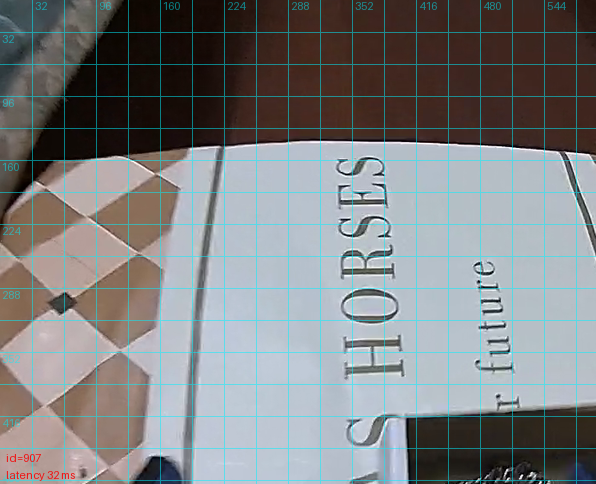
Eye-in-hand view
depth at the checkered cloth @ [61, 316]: 0.272 meters
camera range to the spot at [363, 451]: 0.220 meters
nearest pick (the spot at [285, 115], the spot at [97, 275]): The spot at [97, 275]
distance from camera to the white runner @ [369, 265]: 0.278 meters
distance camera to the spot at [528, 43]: 1.187 meters
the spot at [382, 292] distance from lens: 0.268 meters
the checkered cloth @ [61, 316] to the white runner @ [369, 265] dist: 0.174 meters
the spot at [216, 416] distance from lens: 0.234 meters
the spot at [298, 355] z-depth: 0.250 meters
